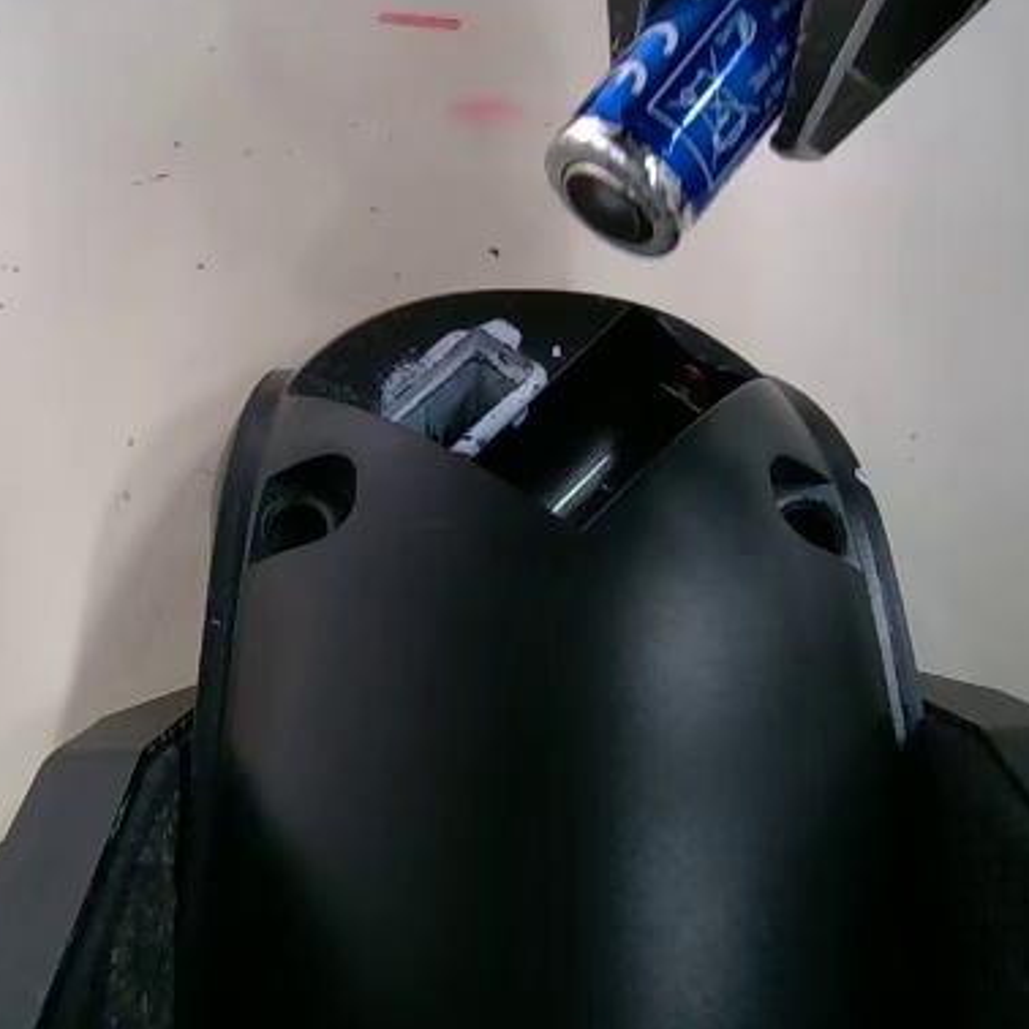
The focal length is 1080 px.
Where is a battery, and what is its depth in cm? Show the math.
Pixel: (692, 93)
Edge pixels: (638, 38), (760, 134)
Apparent size = √((760 − 638)² + (134 − 38)²) = 155 px
Physical size ≈ 1.4 cm
Depth = focal length × physical size / apparent size = 1080 × 1.4 / 155 = 9.8 cm
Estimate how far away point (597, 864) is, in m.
0.075
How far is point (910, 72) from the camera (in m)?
0.089
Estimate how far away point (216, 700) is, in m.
0.081
